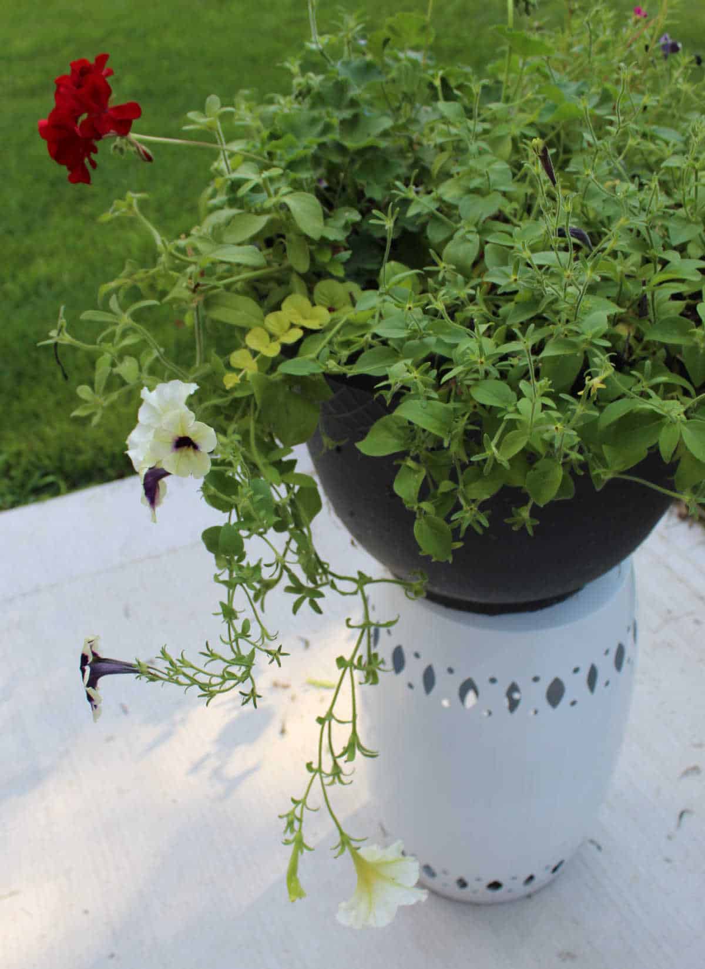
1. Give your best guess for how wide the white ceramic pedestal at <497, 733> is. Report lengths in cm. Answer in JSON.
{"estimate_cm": 24.1}
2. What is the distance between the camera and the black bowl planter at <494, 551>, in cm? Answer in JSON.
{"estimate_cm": 121.8}
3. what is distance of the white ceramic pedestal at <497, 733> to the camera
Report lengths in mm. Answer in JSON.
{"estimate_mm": 1386}
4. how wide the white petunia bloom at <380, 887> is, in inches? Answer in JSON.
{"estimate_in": 2.6}
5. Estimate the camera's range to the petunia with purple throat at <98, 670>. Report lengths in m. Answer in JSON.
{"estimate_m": 1.168}
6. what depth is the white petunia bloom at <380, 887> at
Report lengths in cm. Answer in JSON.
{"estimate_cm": 120.4}
